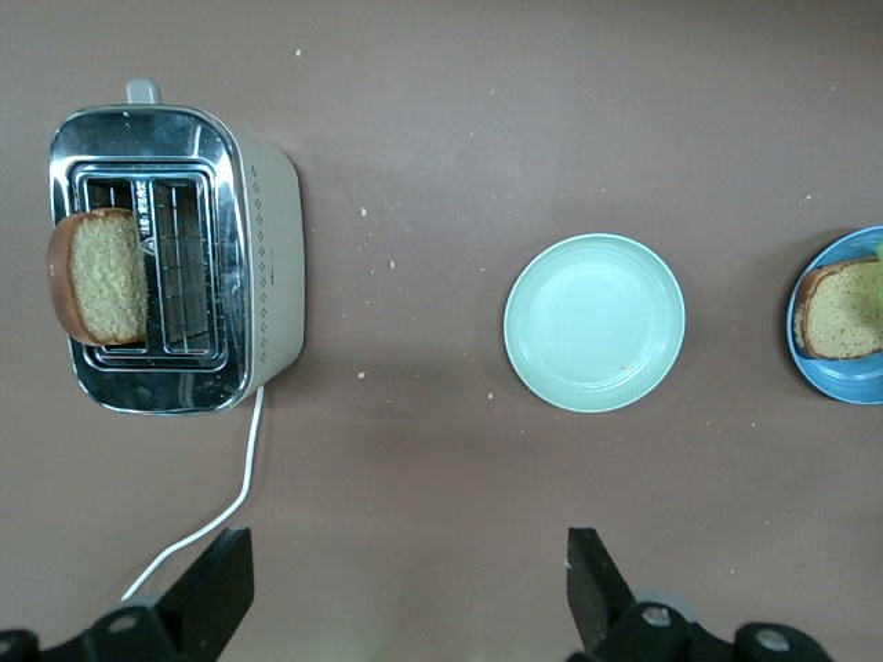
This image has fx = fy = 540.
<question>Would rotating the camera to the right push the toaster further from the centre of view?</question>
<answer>yes</answer>
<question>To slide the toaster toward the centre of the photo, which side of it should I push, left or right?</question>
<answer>left</answer>
